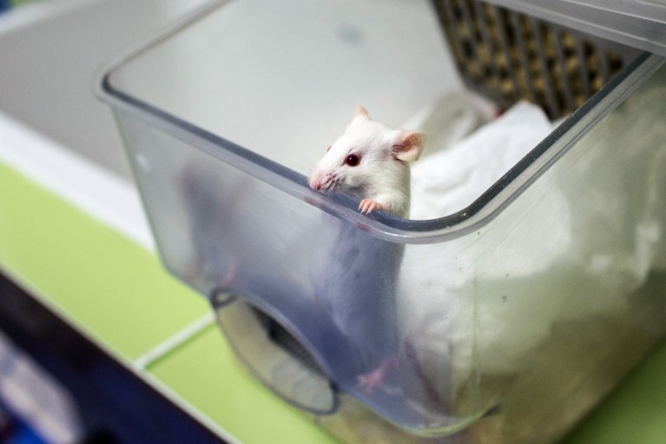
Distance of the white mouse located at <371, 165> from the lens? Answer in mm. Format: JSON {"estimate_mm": 311}
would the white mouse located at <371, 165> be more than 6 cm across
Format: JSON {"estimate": false}
